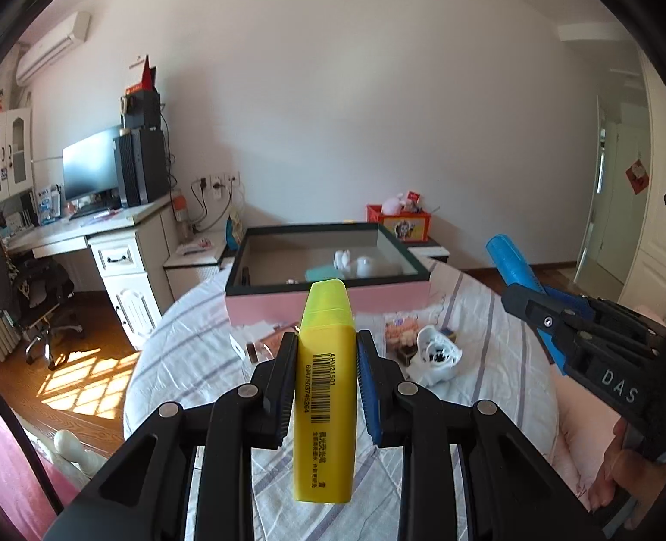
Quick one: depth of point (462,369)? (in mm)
That's 267 millimeters.
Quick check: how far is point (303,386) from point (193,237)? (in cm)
My estimate is 148.7 centimeters.
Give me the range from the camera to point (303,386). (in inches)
Roughly 3.9 inches.
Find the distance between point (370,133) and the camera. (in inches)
Roughly 53.7 inches.
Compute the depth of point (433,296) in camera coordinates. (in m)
Approximately 0.406 meters.
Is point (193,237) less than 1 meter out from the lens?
No
